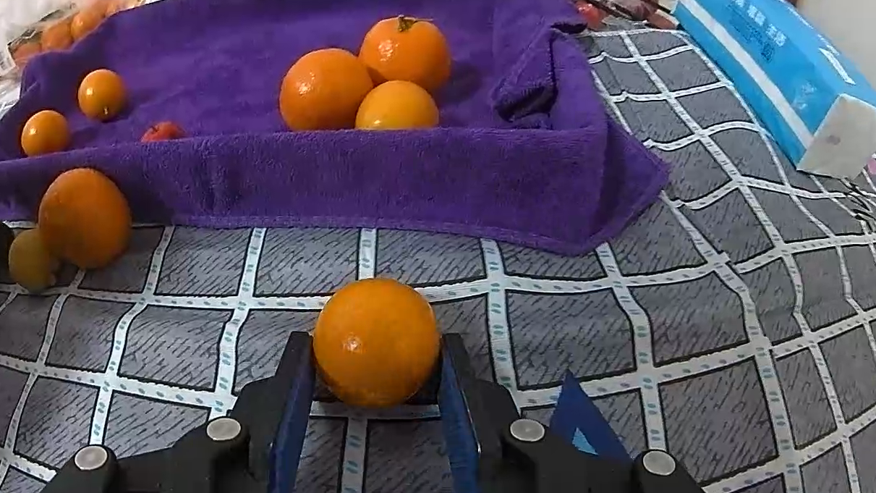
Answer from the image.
1. If someone who confuses left with right were asked to point at the object on the right here, which would they point at, the large orange at pixel 376,336 or the blue tissue pack at pixel 714,6?
the large orange
2. Which arrow key, left or right, moves a cursor on this image from the blue tissue pack at pixel 714,6 toward the large orange at pixel 376,336?
left
3. If pixel rows were numbered from the bottom of the photo upward, which of the blue tissue pack at pixel 714,6 or the large orange at pixel 376,336 would sit on a higher-numbered row?
the blue tissue pack
